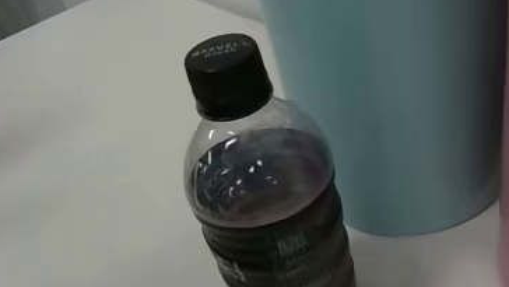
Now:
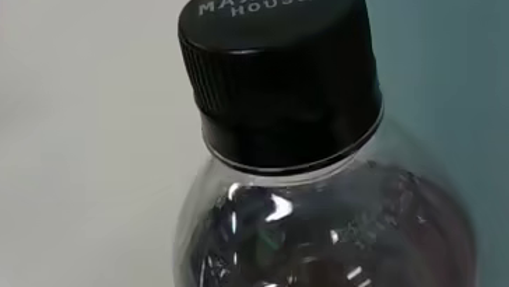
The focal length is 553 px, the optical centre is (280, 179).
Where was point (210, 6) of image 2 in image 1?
[197, 53]
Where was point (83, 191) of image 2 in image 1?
[120, 175]
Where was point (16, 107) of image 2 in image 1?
[65, 117]
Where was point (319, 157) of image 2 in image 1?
[242, 113]
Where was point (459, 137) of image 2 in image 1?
[354, 121]
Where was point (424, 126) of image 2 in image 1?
[334, 115]
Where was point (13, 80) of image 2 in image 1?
[61, 97]
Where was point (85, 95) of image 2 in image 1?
[119, 108]
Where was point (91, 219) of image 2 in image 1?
[126, 193]
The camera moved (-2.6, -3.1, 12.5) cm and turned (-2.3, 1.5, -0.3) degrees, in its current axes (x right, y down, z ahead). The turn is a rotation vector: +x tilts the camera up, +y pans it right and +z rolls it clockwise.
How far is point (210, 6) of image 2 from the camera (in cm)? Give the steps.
In image 1: (197, 53)
Lens distortion: small
Without the rotation = (197, 53) rotated by (2.3, -1.5, 0.3) degrees = (182, 28)
Parallax in x = 182 - 210 = -28 px
Pixels from centre = 182 - 280 = -98 px
Depth = (focal length × move right - pixels from centre × move ahead) / parallax = (553 × (-2.6) - (-98) × 12.5) / (-28) = (-1437.8 - (-1225)) / (-28) = -212.8 / (-28) = 7.6 cm
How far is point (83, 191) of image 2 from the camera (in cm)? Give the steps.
In image 1: (120, 175)
Lens distortion: small
Without the rotation = (120, 175) rotated by (2.3, -1.5, 0.3) degrees = (104, 152)
Parallax in y = 152 - 191 = -39 px
Pixels from centre = 152 - 179 = -27 px
Depth = (focal length × move down - pixels from centre × move ahead) / parallax = (553 × (-3.1) - (-27) × 12.5) / (-39) = (-1714.3 - (-337.5)) / (-39) = -1376.8 / (-39) = 35.3 cm
